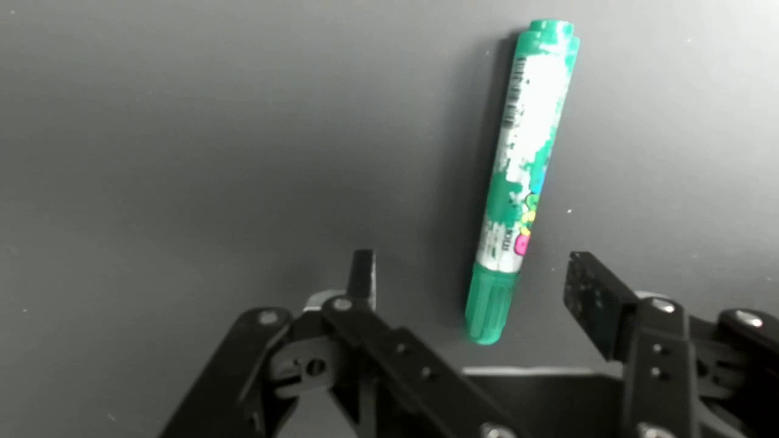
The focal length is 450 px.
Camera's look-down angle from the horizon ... 73°
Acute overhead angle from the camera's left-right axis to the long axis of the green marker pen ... 82°
